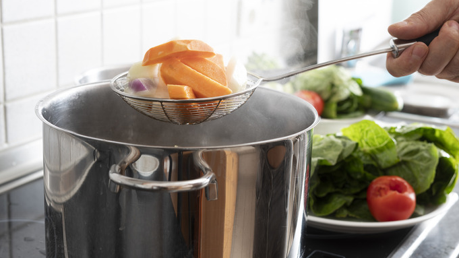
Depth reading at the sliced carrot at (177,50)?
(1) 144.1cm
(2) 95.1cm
2
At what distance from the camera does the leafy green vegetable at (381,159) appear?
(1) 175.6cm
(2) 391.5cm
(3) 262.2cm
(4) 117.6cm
4
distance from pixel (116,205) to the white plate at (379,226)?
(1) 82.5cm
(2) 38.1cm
2
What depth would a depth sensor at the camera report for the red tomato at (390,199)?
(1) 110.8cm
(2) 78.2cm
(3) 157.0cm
1
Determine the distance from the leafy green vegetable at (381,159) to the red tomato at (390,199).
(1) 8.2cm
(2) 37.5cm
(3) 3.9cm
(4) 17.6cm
1
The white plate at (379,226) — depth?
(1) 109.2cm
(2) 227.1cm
1
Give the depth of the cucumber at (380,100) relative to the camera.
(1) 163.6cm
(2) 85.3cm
1
